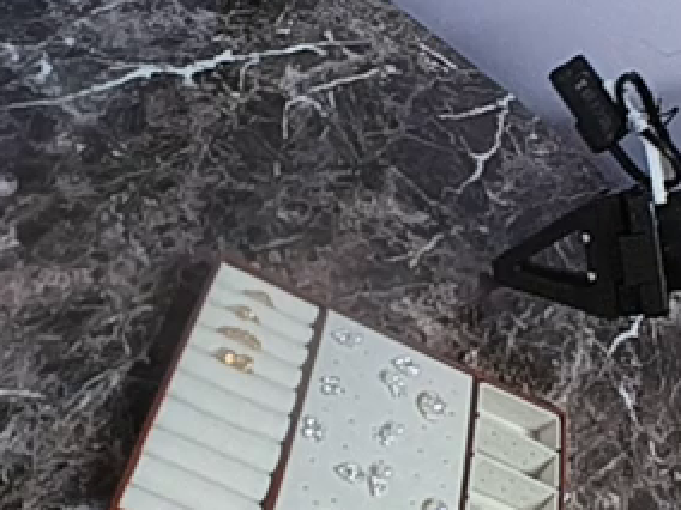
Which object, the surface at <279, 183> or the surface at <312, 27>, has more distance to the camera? The farther one is the surface at <312, 27>.
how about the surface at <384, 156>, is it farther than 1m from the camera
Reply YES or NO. NO
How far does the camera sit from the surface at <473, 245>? 0.547m or so.
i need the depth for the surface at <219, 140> 0.502m from the camera.
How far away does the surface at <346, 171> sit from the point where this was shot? I'd say 0.539m.
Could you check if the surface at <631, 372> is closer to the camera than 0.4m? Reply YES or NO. NO
